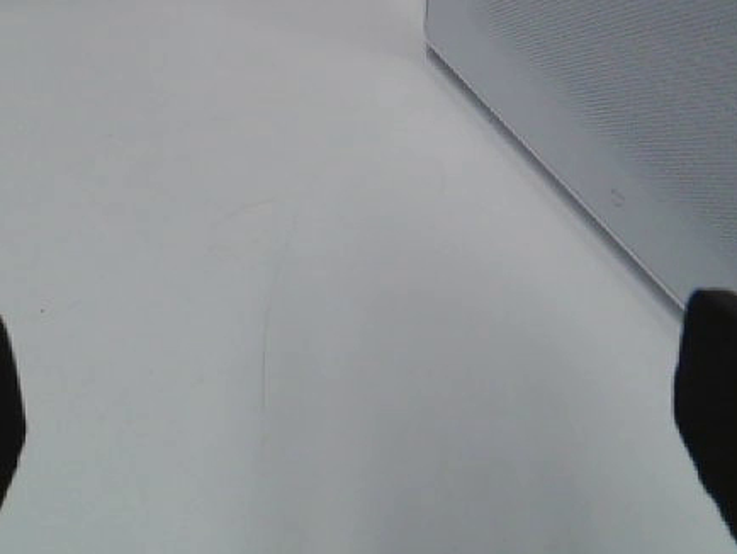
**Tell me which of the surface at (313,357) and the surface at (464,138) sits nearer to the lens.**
the surface at (313,357)

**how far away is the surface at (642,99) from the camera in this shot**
0.379 meters

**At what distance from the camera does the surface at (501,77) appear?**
0.475 meters

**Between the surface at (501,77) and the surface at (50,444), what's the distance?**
0.304 meters

